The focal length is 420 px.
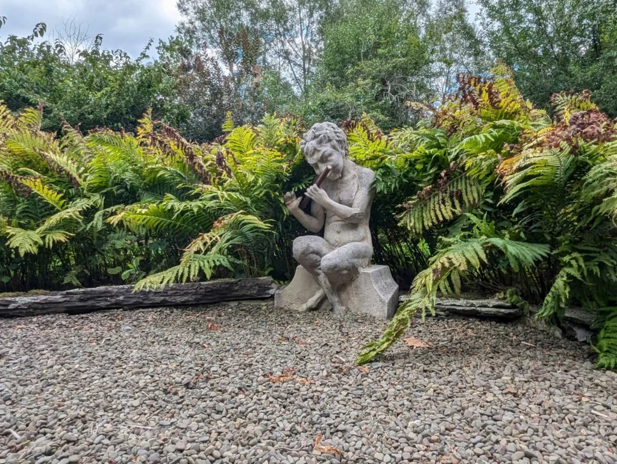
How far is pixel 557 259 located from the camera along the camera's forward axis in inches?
98.9

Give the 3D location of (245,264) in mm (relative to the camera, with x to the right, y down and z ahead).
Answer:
(-554, 286, 3656)

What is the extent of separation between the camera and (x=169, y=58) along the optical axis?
12555 mm

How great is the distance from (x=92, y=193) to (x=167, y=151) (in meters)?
0.89

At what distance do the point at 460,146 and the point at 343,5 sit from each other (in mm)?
15148

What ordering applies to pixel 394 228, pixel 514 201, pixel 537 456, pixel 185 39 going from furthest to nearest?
pixel 185 39
pixel 394 228
pixel 514 201
pixel 537 456

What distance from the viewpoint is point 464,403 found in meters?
1.73

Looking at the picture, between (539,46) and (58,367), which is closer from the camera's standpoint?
(58,367)

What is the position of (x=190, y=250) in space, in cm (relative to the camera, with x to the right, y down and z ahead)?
(-85, 14, 301)

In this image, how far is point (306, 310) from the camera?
3309 millimetres

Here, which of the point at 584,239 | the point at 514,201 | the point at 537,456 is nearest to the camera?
the point at 537,456

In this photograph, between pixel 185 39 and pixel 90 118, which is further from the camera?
pixel 185 39

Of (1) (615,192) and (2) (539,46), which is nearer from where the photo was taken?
(1) (615,192)

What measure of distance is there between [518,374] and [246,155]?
104 inches

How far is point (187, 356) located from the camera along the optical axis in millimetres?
2389

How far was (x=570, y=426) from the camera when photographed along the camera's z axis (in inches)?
61.2

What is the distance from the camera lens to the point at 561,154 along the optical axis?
2135mm

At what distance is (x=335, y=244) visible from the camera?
10.8 ft

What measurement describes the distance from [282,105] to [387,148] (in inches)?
393

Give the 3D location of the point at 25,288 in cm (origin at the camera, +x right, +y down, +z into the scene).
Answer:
(-287, 57, 421)

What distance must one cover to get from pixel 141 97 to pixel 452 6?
1279 centimetres

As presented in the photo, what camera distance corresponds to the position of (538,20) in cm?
995

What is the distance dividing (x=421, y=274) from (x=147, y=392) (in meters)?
1.55
